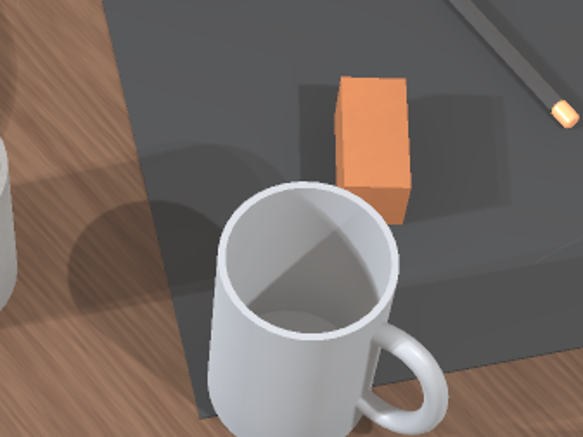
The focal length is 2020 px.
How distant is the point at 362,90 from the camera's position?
934mm

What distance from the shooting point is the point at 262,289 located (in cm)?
88.3

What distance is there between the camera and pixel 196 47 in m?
0.980

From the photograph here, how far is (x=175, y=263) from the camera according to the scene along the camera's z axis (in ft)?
3.014

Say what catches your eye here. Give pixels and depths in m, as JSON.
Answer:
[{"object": "block", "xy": [374, 144], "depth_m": 0.919}, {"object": "mug", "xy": [310, 287], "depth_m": 0.886}]
